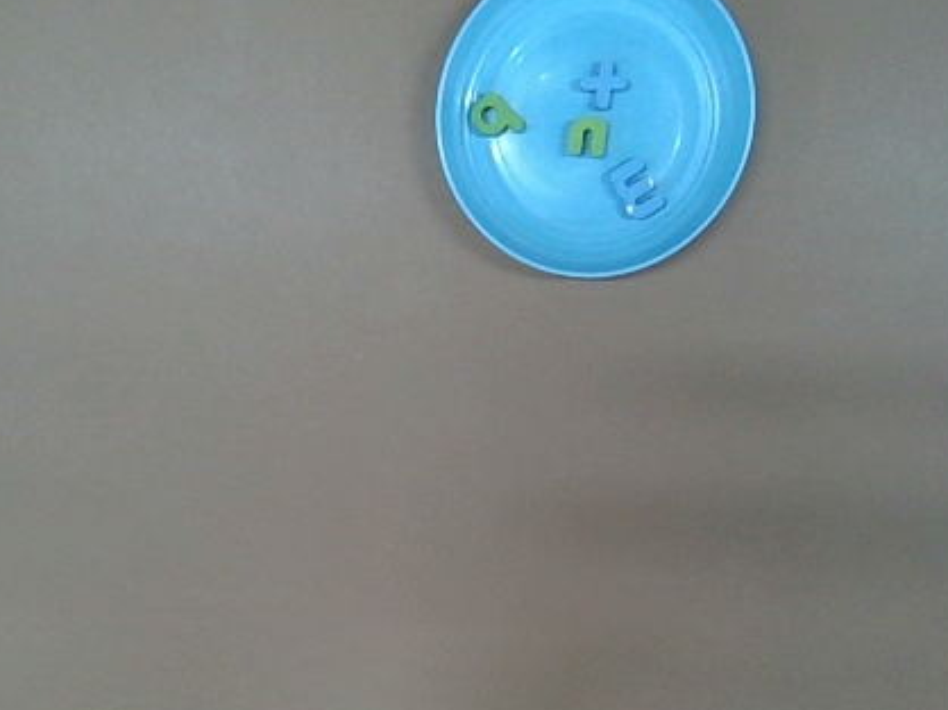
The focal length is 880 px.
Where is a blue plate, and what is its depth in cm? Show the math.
Position in the image: (595, 100)
Edges: (436, 112), (754, 112)
Size in the image = 754 - 436 = 318 px
Physical size ≈ 19.9 cm
Depth = focal length · physical size / size in the image = 880 · 19.9 / 318 = 55.1 cm
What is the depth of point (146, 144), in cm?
59.6
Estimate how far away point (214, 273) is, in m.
0.612
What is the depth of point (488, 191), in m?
0.578
